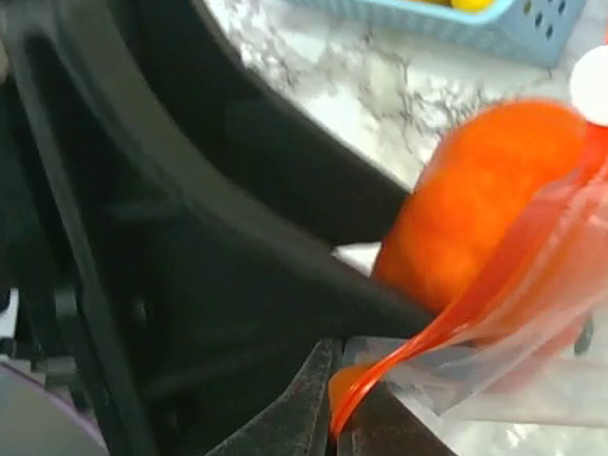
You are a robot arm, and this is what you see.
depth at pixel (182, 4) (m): 0.190
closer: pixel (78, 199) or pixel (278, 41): pixel (78, 199)
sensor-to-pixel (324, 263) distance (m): 0.141
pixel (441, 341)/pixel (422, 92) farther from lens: pixel (422, 92)
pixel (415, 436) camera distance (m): 0.089
